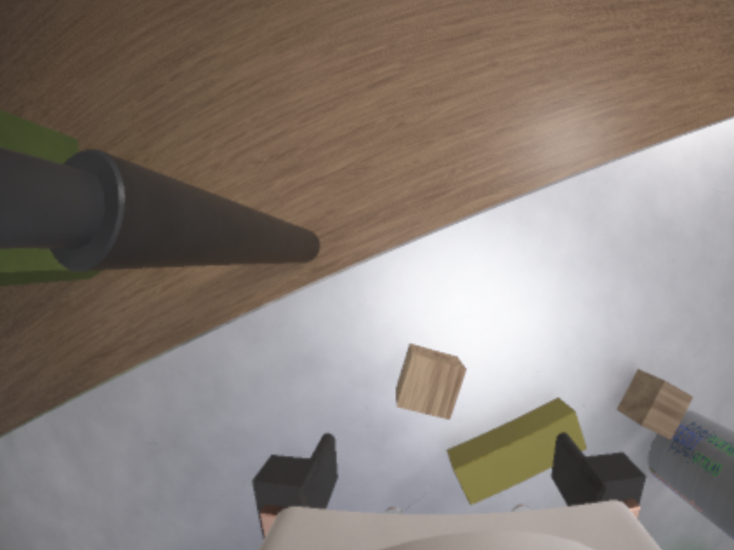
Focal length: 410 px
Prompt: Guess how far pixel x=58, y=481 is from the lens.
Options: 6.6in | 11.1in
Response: 11.1in

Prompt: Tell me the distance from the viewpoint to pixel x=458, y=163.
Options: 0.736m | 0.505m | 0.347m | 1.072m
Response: 1.072m

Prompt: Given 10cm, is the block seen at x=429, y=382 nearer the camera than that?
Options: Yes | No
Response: No

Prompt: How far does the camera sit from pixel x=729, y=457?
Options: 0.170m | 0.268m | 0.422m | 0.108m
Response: 0.170m

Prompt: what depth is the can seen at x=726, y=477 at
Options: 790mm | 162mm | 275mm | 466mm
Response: 162mm

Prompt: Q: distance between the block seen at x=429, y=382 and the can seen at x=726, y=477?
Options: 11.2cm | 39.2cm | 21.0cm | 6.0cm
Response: 21.0cm

